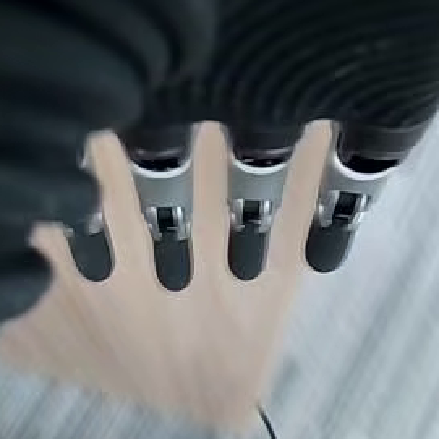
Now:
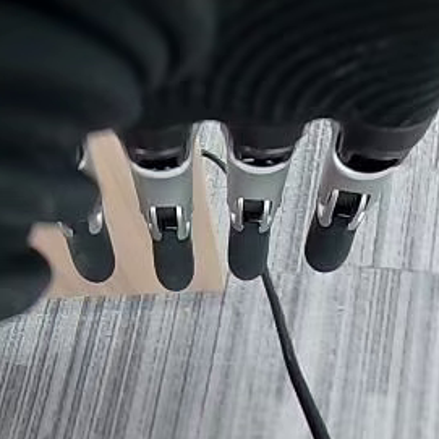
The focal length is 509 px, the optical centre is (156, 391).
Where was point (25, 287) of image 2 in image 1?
on the gripper
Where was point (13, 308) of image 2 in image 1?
on the gripper
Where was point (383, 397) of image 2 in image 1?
out of view
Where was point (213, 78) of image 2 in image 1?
on the gripper
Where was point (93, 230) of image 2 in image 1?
on the gripper
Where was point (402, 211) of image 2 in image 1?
out of view
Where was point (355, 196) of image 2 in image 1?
on the gripper
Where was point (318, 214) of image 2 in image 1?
on the gripper
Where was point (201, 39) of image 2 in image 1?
on the gripper
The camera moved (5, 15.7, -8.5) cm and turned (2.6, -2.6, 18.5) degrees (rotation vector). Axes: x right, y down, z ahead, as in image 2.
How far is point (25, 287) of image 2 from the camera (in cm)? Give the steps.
In image 1: it moves with the camera, so can't triangulate
Depth ≈ 6.2 cm
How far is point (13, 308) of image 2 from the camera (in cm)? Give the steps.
In image 1: it moves with the camera, so can't triangulate
Depth ≈ 6.4 cm
